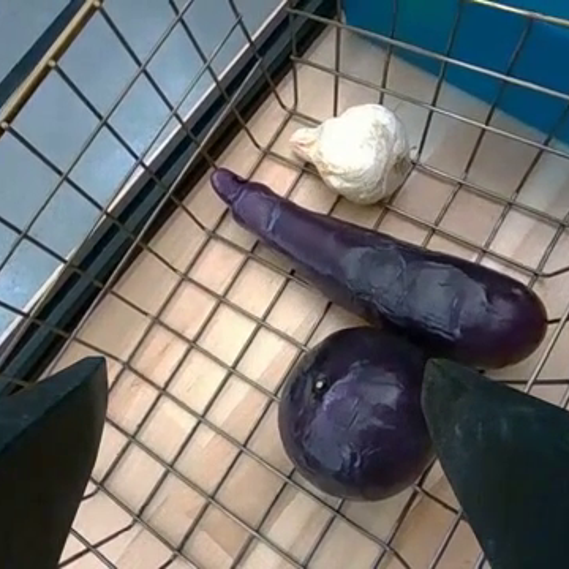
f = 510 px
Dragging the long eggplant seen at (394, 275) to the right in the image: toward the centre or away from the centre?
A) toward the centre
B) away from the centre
B)
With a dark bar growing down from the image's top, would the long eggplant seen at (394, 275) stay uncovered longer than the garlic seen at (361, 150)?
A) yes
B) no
A)
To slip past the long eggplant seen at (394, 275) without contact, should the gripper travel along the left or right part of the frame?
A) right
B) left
B)
